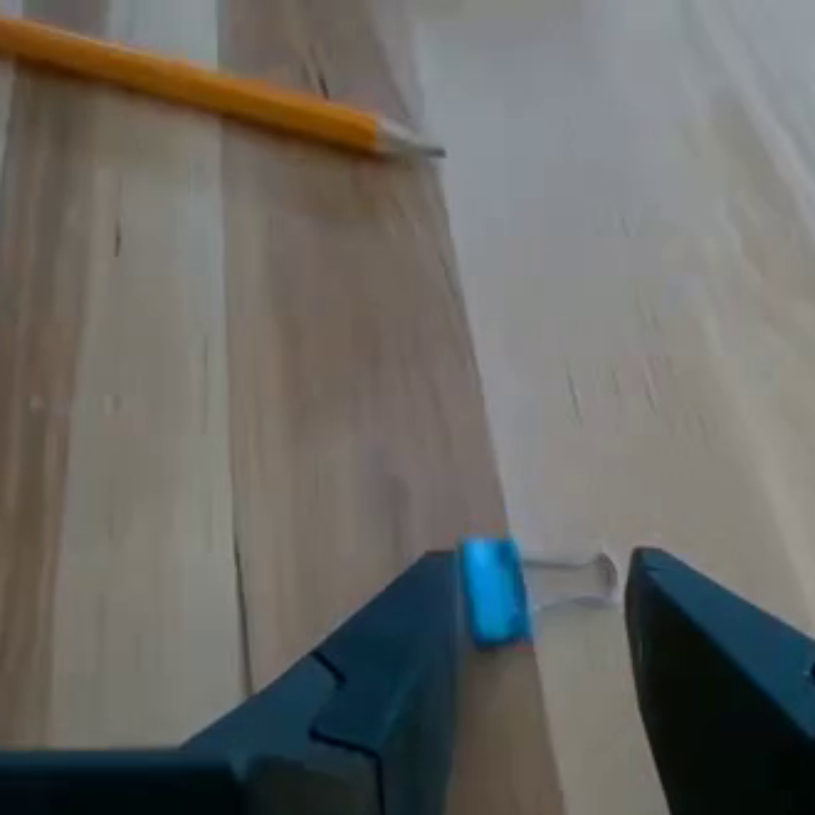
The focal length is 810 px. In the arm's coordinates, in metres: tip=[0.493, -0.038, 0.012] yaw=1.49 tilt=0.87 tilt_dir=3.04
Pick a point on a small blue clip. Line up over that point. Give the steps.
Small blue clip: pixel (490, 589)
Spot straight below the gripper: (545, 625)
Offset right in the picture ≈ -0.008 m
Offset up in the picture ≈ 0.004 m
Picture right, in the arm's axes = (cos(yaw), sin(yaw)) = (cos(1.49), sin(1.49)) = (0.081, 0.997)
Picture up, in the arm's axes = (-sin(yaw), cos(yaw)) = (-0.997, 0.081)
Move = offset right × picture right + offset up × picture up = -0.008 × (0.081, 0.997) + 0.004 × (-0.997, 0.081) = (-0.005, -0.008) m
Target = tip + move = (0.493, -0.038) + (-0.005, -0.008) = (0.488, -0.046) m
Length of the move = √((-0.005)² + (-0.008)²) = 0.009 m
Already lined up (within 0.02 m)? 0.009 < 0.02, so yes
